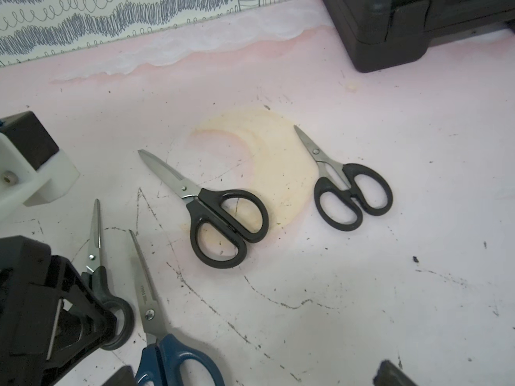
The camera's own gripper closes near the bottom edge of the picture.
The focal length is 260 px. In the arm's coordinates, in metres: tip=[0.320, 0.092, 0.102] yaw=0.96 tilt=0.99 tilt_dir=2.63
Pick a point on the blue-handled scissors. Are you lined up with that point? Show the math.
Blue-handled scissors: pixel (164, 354)
Where the gripper would land if lowered vertically: (274, 383)
Gap right in the image ≈ -0.075 m
Gap up in the image ≈ 0.016 m
Image right, in the arm's axes = (cos(yaw), sin(yaw)) = (cos(0.96), sin(0.96)) = (0.574, 0.819)
Image up, in the arm's axes = (-sin(yaw), cos(yaw)) = (-0.819, 0.574)
Move = gap right × image right + gap up × image up = -0.075 × (0.574, 0.819) + 0.016 × (-0.819, 0.574) = (-0.056, -0.052) m
Goal = tip + move = (0.320, 0.092) + (-0.056, -0.052) = (0.264, 0.040) m
Length of the move = √((-0.056)² + (-0.052)²) = 0.076 m
Lined up (within 0.02 m)? 0.076 ≥ 0.02, so no
